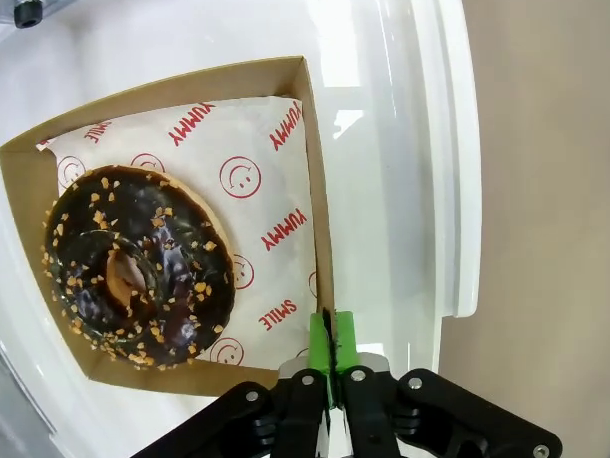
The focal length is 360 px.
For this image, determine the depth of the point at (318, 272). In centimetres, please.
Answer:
Approximately 15.7 cm
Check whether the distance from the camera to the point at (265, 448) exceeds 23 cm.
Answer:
Nope
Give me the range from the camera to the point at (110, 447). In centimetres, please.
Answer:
Approximately 23.0 cm
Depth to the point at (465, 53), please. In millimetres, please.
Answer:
Approximately 112 mm
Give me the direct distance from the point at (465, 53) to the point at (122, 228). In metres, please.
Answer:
Approximately 0.147 m
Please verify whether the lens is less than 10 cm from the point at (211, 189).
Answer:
Nope
